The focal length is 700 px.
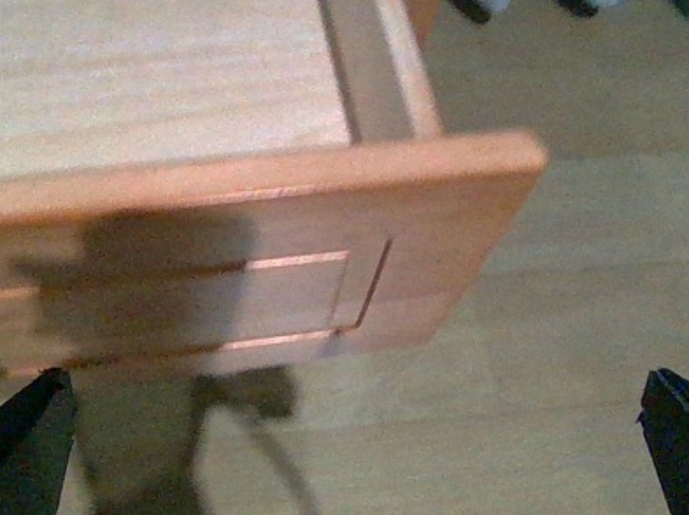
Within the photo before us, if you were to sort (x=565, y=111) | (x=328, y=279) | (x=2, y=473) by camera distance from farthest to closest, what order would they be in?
(x=565, y=111) → (x=328, y=279) → (x=2, y=473)

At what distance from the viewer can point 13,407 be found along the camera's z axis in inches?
3.38

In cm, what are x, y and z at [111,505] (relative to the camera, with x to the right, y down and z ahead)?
(-17.8, 18.9, 52.5)

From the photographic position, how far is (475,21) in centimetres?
82.8

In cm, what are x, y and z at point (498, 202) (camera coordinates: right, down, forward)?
(4.8, -1.7, 22.1)

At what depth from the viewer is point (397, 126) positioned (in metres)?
0.262

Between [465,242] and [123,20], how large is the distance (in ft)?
0.723

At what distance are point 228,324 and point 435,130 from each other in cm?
10.6

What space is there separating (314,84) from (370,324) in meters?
0.125

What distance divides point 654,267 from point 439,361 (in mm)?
241

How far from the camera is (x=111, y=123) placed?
316mm

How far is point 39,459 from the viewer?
86mm

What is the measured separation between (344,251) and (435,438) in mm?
385

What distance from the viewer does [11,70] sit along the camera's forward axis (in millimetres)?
325

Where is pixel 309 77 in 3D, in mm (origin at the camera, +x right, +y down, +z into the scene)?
(-18, -89, 342)

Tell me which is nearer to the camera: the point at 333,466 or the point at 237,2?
the point at 237,2

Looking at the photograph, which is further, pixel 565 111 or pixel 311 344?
pixel 565 111

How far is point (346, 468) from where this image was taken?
0.556 metres

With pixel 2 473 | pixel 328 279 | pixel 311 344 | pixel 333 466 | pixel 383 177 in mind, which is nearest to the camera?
pixel 2 473

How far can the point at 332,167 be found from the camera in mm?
199

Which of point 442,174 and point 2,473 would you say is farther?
point 442,174

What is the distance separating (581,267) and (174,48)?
467 mm

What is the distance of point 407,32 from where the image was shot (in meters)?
0.268
